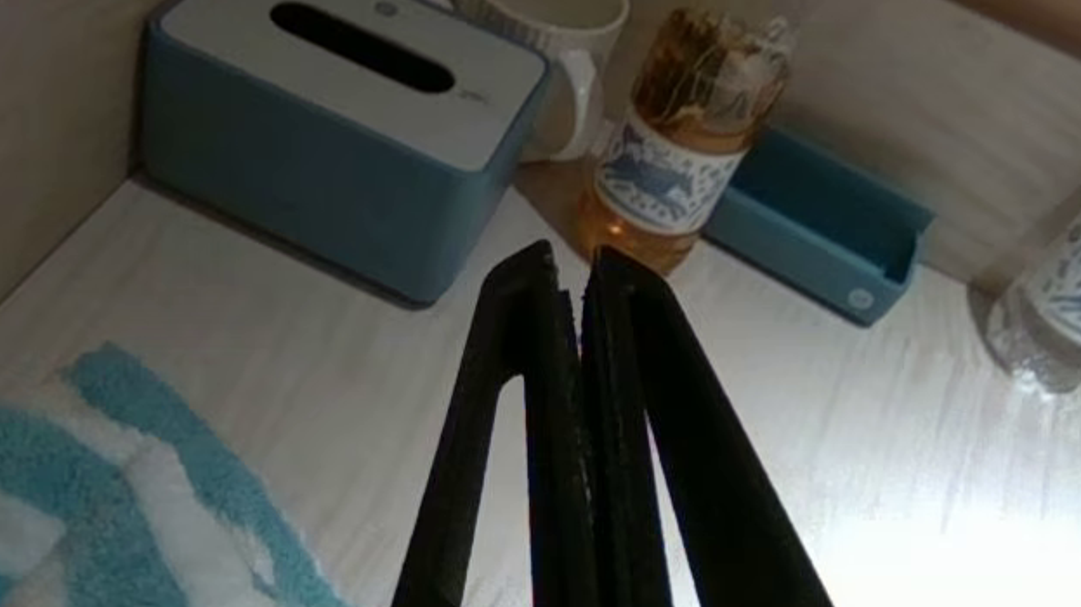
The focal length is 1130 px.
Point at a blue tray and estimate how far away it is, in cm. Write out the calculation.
Location: (809, 219)
Endpoints: (789, 285), (855, 171)
Size in pixels = √((855 - 789)² + (285 - 171)²) = 132 px
Physical size ≈ 7.6 cm
Distance = focal length × physical size / size in pixels = 1130 × 7.6 / 132 = 65.1 cm
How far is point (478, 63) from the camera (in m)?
0.529
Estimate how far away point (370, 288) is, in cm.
53.9
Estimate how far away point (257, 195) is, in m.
0.523
